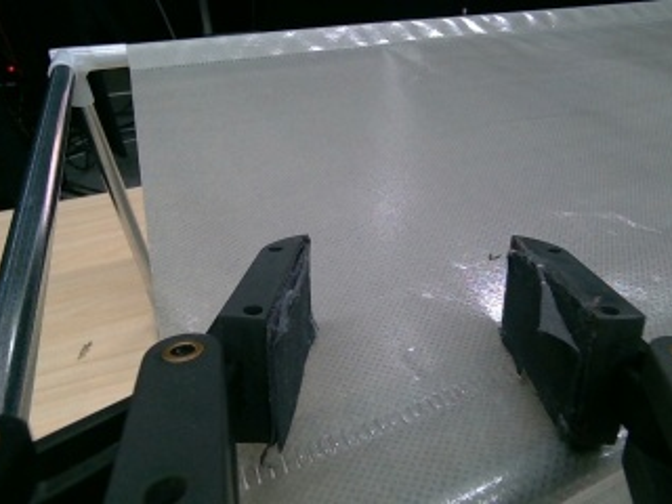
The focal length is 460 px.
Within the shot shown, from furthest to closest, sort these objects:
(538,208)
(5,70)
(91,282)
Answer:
(5,70), (91,282), (538,208)

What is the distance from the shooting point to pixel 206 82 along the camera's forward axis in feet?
0.775

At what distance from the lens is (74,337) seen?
346 millimetres

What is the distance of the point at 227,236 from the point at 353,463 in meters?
0.087

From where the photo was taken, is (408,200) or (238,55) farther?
(238,55)

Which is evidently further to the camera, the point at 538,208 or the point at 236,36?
the point at 236,36

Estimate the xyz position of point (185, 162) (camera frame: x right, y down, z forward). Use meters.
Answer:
(-0.059, -0.035, 0.184)

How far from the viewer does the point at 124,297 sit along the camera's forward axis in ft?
1.235

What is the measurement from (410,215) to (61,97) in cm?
16.1

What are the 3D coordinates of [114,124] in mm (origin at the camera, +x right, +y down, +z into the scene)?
(-738, -426, 1583)

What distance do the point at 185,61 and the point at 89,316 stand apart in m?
0.214

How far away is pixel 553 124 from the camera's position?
212 millimetres

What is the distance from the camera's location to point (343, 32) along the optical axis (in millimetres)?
281

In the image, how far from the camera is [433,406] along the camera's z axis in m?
0.089

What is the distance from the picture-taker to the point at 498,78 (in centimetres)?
25.1

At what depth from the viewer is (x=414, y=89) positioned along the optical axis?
0.239 metres

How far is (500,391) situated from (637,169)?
0.149 meters
